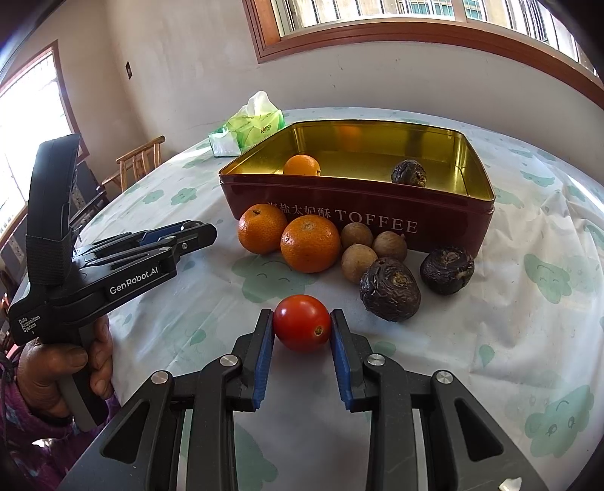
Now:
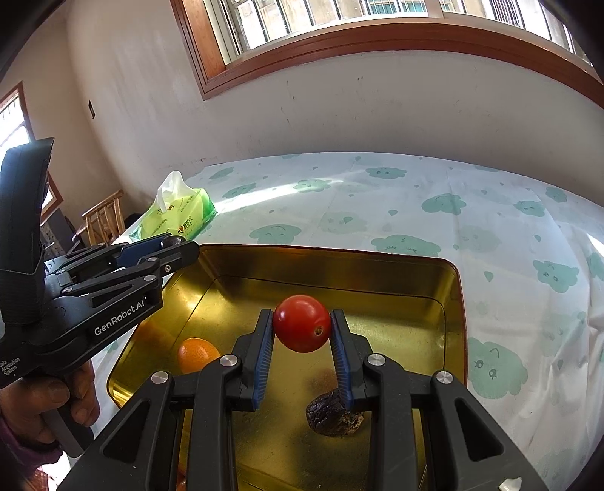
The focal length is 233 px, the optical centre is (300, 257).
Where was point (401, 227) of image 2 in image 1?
hidden
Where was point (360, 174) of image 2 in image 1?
[396, 120]
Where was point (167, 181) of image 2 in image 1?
[254, 98]
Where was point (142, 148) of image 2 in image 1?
[181, 105]
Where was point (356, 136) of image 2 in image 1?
[390, 103]
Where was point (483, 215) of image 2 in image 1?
[482, 147]
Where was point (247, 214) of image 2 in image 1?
hidden
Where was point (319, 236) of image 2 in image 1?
hidden
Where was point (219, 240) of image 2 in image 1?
hidden
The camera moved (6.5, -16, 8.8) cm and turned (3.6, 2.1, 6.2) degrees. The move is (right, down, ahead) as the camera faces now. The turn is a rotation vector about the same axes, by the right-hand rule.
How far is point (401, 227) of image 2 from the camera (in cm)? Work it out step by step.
Same point in image 1: hidden, so can't triangulate
Estimated depth: about 24.4 cm
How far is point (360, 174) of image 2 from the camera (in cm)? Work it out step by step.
Same point in image 1: (396, 120)
Lens distortion: too large to triangulate
Estimated depth: about 35.5 cm
